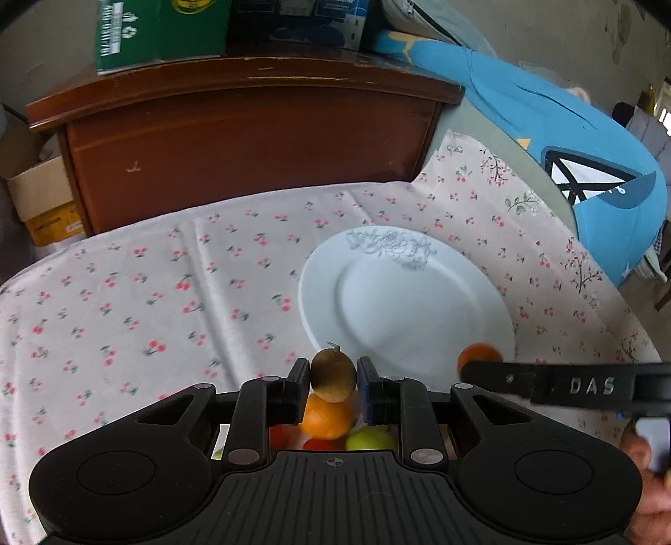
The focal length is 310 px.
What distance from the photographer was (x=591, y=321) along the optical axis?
0.895 feet

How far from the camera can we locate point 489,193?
0.350 meters

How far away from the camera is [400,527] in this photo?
4.1 cm

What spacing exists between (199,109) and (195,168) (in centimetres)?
6.4

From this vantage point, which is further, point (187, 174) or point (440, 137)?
point (440, 137)

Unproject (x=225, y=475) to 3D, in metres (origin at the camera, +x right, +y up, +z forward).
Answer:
(-0.023, -0.039, 0.054)

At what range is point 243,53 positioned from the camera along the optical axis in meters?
0.224

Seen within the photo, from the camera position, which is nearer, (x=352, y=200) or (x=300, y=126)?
(x=300, y=126)

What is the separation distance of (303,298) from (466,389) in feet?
0.560

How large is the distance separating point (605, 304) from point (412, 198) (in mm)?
288

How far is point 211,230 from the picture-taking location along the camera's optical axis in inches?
11.71

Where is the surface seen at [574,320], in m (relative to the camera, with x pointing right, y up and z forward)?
(0.280, -0.037, 0.289)

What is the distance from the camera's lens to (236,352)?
0.221 metres

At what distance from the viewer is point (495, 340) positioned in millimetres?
262

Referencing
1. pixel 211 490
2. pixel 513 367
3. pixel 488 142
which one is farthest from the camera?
pixel 488 142

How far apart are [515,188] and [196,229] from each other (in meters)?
0.364

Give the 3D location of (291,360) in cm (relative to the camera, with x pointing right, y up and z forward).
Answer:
(-3.3, -5.2, 22.6)

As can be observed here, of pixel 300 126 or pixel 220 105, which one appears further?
pixel 300 126

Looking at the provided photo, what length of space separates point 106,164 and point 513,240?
1.497ft

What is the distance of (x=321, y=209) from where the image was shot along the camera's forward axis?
35.5 centimetres

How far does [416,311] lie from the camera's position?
276 mm

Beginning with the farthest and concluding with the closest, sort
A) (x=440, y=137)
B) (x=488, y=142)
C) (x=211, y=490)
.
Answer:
(x=440, y=137)
(x=488, y=142)
(x=211, y=490)

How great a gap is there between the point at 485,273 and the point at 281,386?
1.013 ft
